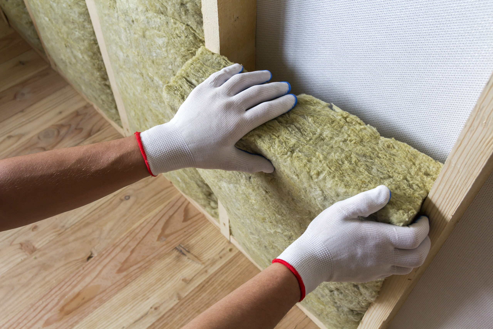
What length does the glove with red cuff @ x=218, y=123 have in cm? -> 22.0 centimetres
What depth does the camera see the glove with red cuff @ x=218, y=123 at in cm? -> 59.7 centimetres
